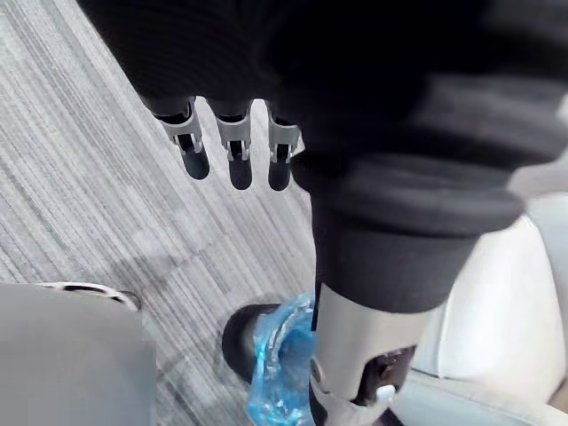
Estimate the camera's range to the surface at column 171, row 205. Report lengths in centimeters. 60.4 centimeters
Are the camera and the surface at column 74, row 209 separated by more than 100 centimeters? no
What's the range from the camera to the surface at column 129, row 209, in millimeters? 560 millimeters
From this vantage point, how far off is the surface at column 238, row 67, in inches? 2.7 inches
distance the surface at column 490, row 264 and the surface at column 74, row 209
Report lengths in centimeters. 90.8 centimeters
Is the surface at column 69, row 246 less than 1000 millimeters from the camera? yes
